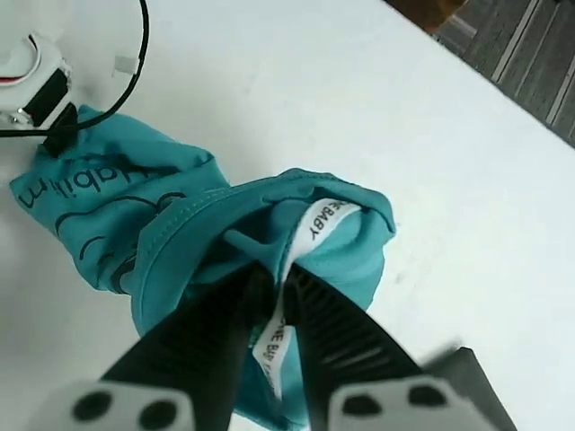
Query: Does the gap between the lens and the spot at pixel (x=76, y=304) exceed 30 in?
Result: nope
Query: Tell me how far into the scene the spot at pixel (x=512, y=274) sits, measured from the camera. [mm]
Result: 379 mm
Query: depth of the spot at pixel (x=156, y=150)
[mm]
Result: 280 mm
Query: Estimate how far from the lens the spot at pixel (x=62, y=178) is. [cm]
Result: 26.9 cm
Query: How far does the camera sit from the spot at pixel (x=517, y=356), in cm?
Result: 36.8 cm
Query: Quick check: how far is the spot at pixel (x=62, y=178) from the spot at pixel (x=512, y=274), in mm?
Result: 381 mm
